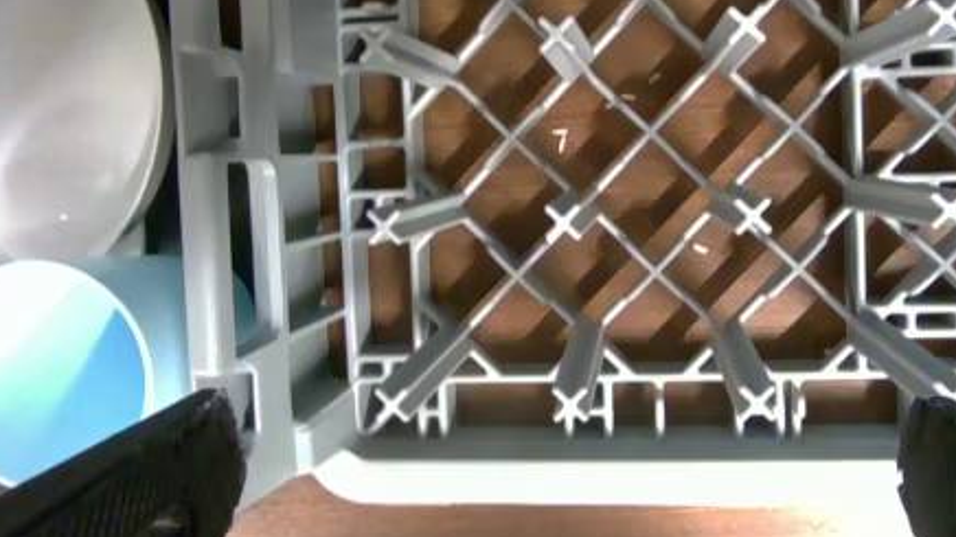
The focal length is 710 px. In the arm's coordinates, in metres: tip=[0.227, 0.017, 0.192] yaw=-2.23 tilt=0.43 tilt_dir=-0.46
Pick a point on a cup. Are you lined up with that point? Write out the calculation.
Cup: at (60, 362)
Going straight down, the gripper lands at: (617, 249)
Offset right in the image ≈ -0.210 m
Offset up in the image ≈ -0.043 m
Image right, in the arm's axes = (cos(yaw), sin(yaw)) = (cos(-2.23), sin(-2.23)) = (-0.612, -0.790)
Image up, in the arm's axes = (-sin(yaw), cos(yaw)) = (0.790, -0.612)
Move = offset right × image right + offset up × image up = -0.210 × (-0.612, -0.790) + (-0.043) × (0.790, -0.612) = (0.095, 0.192) m
Goal = tip + move = (0.227, 0.017) + (0.095, 0.192) = (0.322, 0.209) m
Length of the move = √(0.095² + 0.192²) = 0.214 m
Lined up (within 0.02 m)? 0.214 ≥ 0.02, so no
